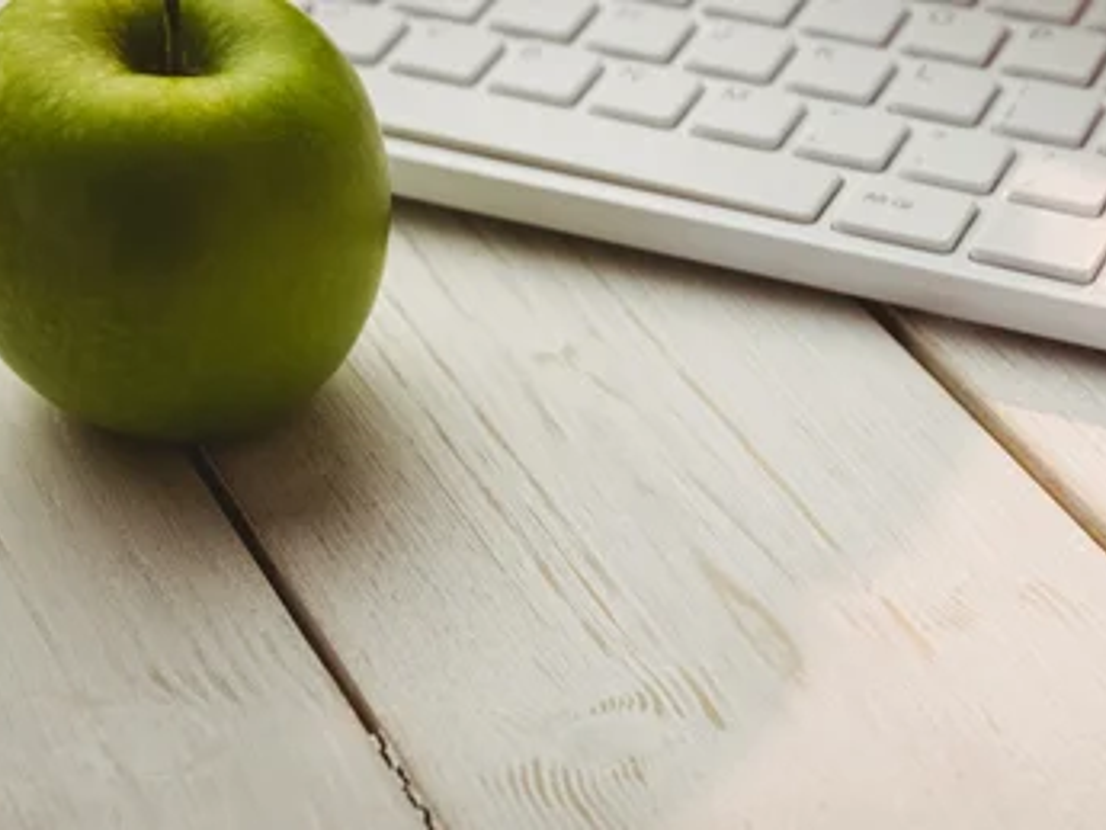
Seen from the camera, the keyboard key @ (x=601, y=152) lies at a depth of 545 mm.
